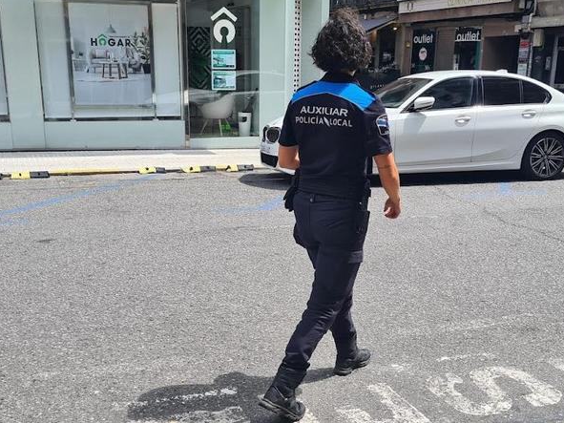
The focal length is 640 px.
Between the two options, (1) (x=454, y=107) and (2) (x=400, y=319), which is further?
(1) (x=454, y=107)

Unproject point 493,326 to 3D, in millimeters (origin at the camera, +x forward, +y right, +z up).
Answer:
(4319, 1461, -790)

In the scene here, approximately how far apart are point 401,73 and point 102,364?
27062mm

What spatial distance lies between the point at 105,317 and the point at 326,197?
208cm

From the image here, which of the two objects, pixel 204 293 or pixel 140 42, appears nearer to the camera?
pixel 204 293

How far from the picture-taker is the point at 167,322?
4.35m

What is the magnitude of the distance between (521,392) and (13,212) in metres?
6.18

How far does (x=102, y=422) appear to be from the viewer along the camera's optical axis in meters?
3.15

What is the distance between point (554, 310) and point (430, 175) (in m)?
5.93

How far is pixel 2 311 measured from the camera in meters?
4.51

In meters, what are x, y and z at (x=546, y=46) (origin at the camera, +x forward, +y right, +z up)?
(23.10, 9.75, 6.09)

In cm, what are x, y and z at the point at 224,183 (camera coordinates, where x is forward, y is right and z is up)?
(965, -86, 42)

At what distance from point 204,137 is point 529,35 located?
1553cm

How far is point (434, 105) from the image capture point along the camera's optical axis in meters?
9.35

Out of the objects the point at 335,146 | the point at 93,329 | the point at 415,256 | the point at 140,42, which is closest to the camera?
the point at 335,146

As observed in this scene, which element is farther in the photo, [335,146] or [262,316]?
[262,316]

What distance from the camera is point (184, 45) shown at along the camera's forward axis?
42.2 feet

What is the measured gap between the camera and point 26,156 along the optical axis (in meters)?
11.6

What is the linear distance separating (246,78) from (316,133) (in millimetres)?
10466

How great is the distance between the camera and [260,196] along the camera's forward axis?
874 centimetres

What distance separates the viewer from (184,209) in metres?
7.85

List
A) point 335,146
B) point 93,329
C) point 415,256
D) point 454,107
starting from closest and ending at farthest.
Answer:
point 335,146, point 93,329, point 415,256, point 454,107

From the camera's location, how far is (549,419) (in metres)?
3.17
